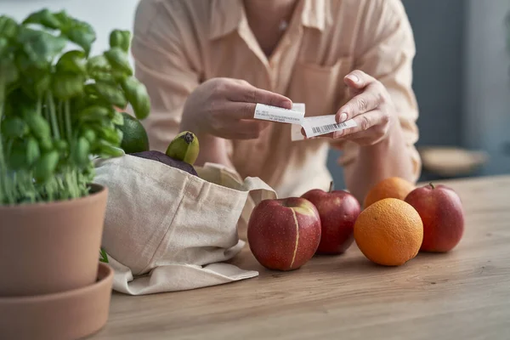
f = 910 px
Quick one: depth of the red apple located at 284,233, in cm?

The distance between the lens and the red apple located at 284,233 is 98.7 cm.

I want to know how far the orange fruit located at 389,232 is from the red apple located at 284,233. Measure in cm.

Going straight from the orange fruit located at 389,232 to the red apple located at 284,233 covers 11.7 cm.

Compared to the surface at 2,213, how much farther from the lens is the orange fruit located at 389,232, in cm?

Depth-wise, the orange fruit located at 389,232 exceeds the surface at 2,213 by 20.7 cm.

